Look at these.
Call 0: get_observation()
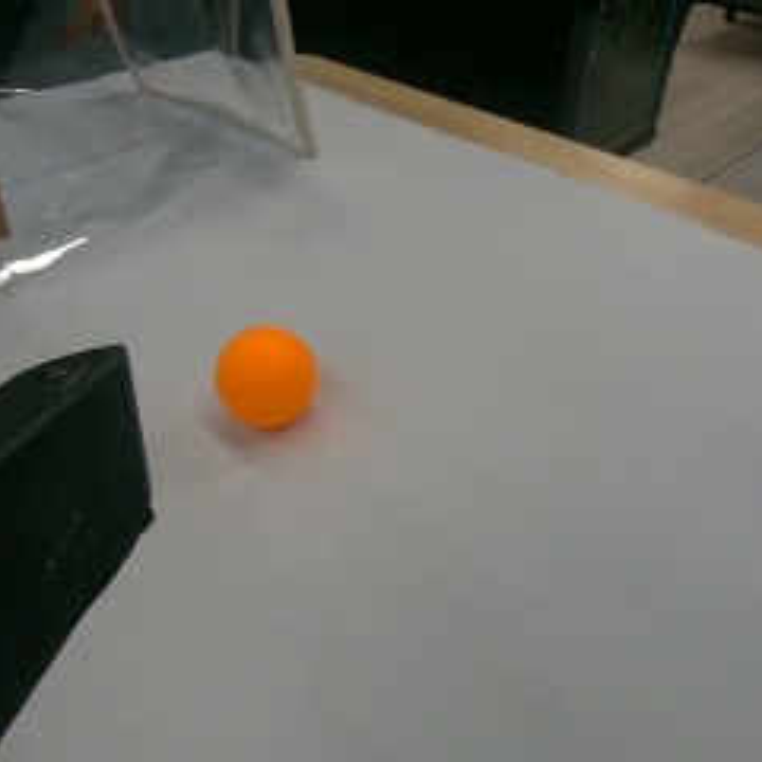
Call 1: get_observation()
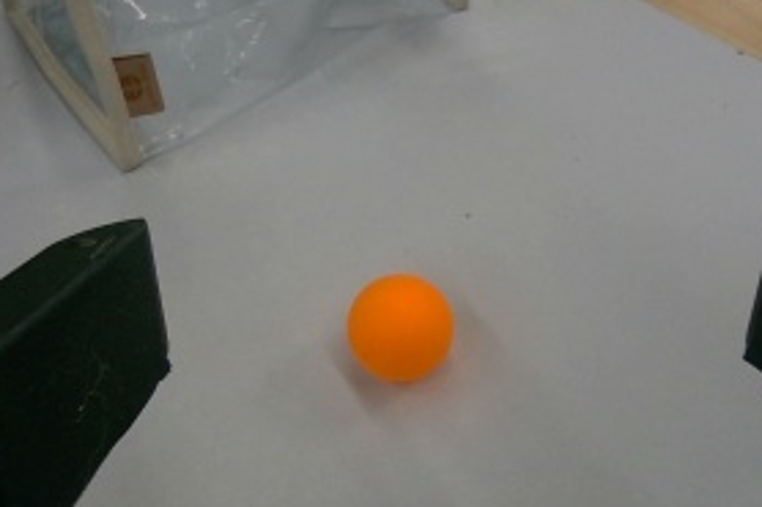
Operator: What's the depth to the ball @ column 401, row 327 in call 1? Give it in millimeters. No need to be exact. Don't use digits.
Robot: Two hundred nine millimetres
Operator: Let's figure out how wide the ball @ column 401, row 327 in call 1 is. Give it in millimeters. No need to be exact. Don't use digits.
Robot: Thirty-nine millimetres
